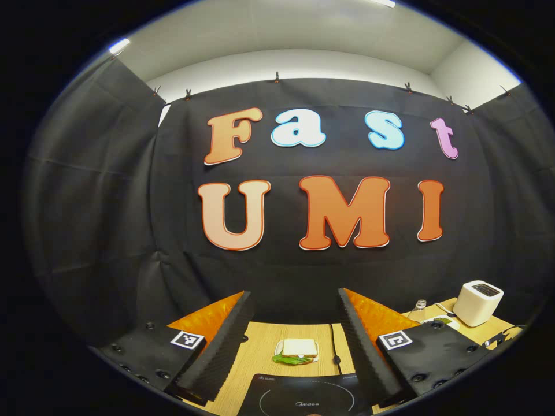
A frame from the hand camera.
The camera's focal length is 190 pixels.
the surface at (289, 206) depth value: 621 millimeters
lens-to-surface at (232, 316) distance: 98 millimeters
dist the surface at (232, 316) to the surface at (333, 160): 609 millimeters
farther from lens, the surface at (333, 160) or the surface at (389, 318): the surface at (333, 160)
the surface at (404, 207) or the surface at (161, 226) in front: the surface at (404, 207)
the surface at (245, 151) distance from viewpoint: 651 millimeters
